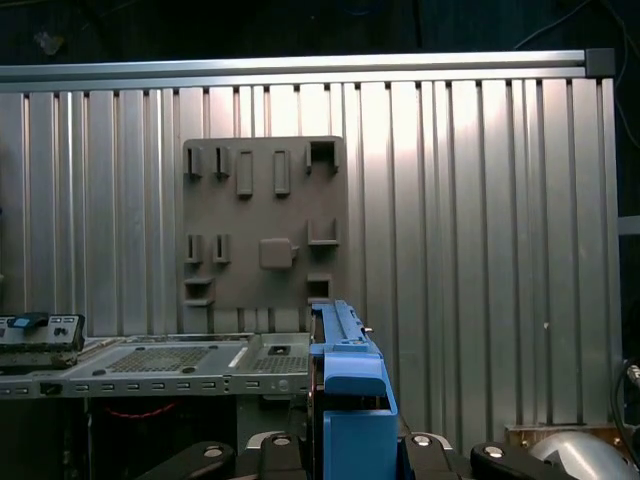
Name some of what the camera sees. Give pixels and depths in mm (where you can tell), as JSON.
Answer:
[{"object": "disk", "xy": [350, 401], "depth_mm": 114}, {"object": "grey fixture plate", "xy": [265, 235]}]

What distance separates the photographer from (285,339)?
495mm

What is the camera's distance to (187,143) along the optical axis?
0.505 metres

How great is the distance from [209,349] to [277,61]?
369 millimetres

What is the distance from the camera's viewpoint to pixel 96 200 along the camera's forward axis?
51.6 cm

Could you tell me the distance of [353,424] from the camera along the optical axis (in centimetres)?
10.9

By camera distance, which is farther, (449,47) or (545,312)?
(449,47)

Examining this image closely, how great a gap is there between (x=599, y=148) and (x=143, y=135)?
0.601 meters

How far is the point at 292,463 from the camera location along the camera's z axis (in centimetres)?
9.6

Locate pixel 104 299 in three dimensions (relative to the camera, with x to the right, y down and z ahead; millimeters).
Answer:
(-283, 71, 514)

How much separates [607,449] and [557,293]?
0.622 ft

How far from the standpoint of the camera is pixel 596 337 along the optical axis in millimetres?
512

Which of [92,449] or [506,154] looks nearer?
[92,449]

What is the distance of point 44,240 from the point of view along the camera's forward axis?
1.690ft

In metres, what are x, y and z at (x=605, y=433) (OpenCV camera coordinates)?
(0.362, 0.239, 0.497)

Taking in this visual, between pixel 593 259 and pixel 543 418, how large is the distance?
218mm

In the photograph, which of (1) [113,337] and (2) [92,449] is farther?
(1) [113,337]

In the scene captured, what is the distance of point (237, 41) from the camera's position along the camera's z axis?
1336 mm
